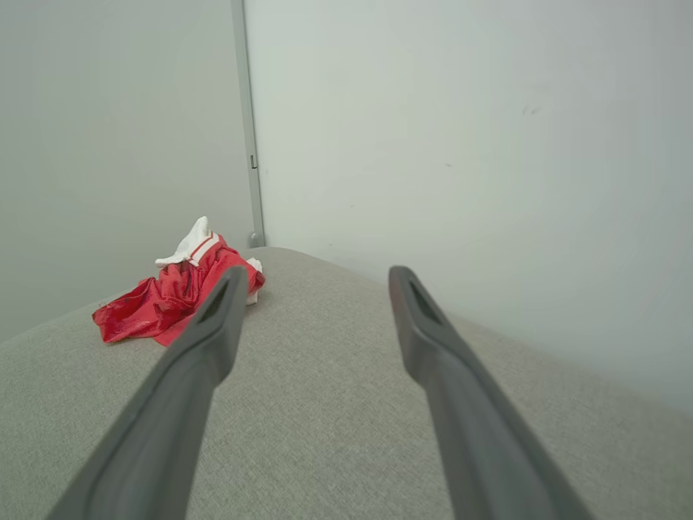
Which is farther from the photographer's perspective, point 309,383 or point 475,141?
point 475,141

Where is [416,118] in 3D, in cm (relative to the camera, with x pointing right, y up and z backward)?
(11.9, 24.5, -62.0)

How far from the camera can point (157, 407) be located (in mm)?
62

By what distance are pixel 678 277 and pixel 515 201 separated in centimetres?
21.5

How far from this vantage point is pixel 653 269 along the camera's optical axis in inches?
18.42

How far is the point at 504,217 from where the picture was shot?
1.872 ft

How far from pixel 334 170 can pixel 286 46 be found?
11.84 inches

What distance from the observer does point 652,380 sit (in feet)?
1.64

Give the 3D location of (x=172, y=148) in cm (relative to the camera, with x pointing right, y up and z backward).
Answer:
(-40.2, 25.8, -77.1)

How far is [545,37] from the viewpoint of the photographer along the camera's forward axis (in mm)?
471

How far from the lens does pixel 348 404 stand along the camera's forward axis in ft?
1.05

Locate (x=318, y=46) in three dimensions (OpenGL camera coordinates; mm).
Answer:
(-58, 439, -710)

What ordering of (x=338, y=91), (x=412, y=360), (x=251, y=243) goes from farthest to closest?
1. (x=251, y=243)
2. (x=338, y=91)
3. (x=412, y=360)

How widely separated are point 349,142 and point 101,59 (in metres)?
0.51

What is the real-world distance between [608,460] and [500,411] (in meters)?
0.32

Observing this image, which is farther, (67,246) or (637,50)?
(67,246)

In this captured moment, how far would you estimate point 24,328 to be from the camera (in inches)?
25.48

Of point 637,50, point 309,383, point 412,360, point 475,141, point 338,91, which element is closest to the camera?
point 412,360

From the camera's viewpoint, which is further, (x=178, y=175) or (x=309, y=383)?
(x=178, y=175)

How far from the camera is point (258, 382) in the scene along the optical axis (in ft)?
1.11

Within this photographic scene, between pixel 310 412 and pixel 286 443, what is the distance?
0.04 metres

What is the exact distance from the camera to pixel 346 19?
0.65 meters

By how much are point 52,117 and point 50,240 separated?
0.777ft
